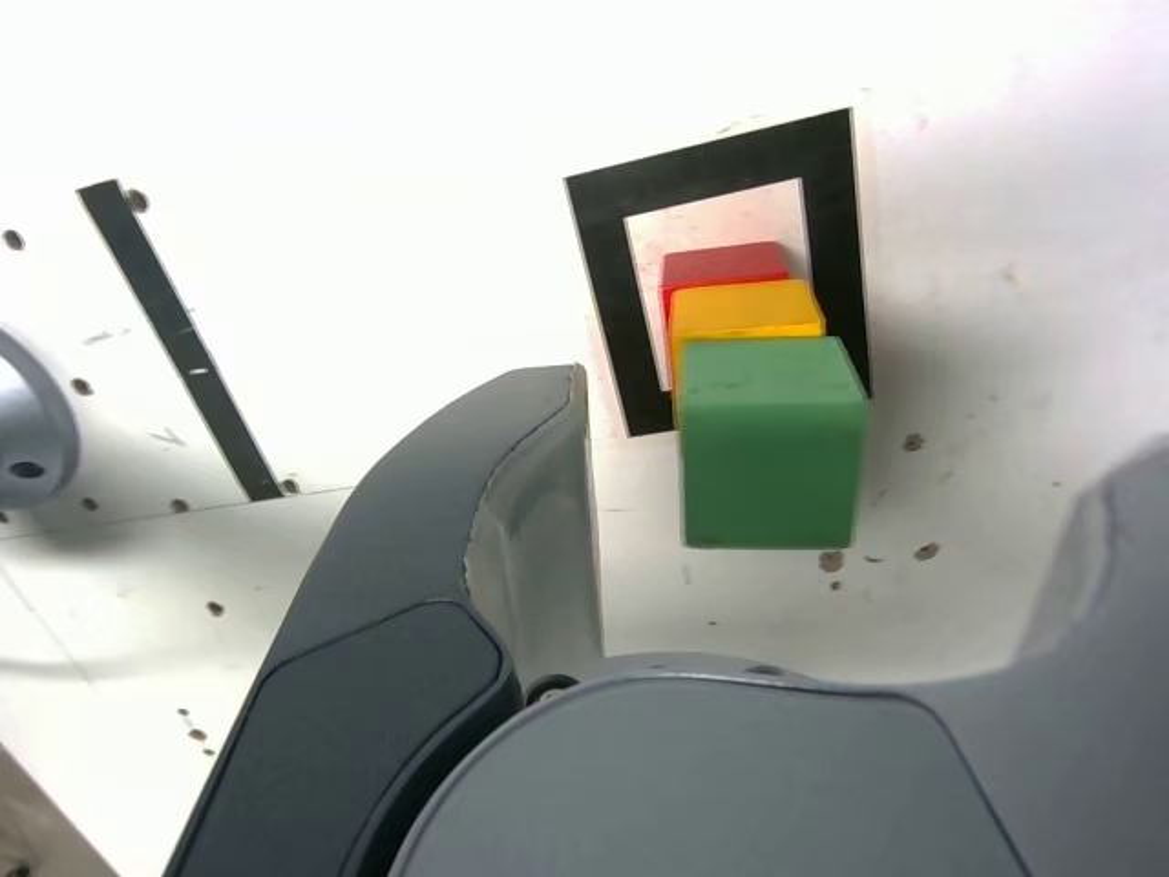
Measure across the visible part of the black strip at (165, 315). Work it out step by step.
True size ≈ 14.8 cm
Endpoints: (96, 185), (264, 498)
Size in pixels = √((264 − 96)² + (498 − 185)²) = 355 px
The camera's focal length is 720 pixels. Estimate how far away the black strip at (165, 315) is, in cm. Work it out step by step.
Distance from the camera = focal length × true size ÷ size in pixels = 720 × 14.8 ÷ 355 = 30.0 cm
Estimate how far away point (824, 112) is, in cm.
23.0
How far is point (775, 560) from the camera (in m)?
0.32
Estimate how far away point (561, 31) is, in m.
0.23
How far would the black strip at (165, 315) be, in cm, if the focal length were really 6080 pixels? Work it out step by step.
Distance from the camera = focal length × true size ÷ size in pixels = 6080 × 14.8 ÷ 355 = 253.5 cm
